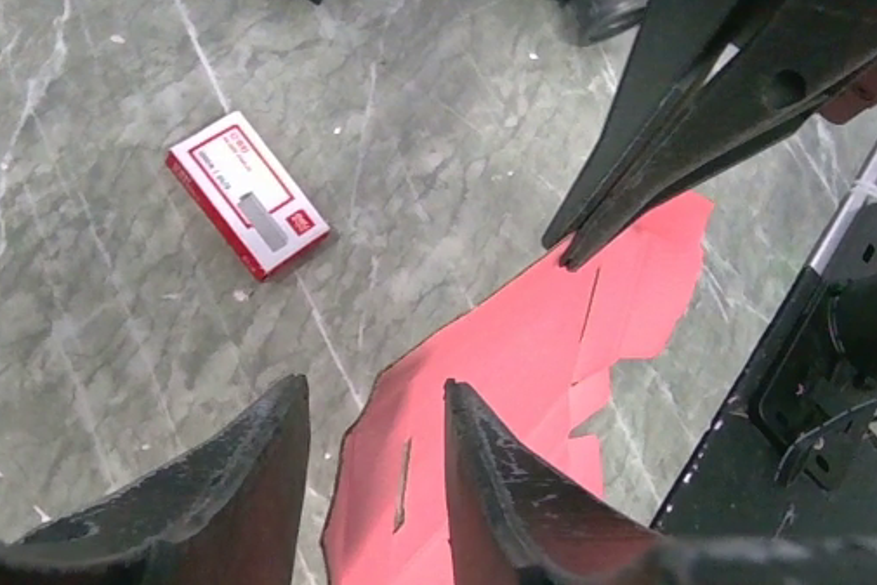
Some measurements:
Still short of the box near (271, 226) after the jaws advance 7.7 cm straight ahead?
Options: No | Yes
Yes

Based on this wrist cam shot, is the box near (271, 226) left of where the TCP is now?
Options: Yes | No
Yes

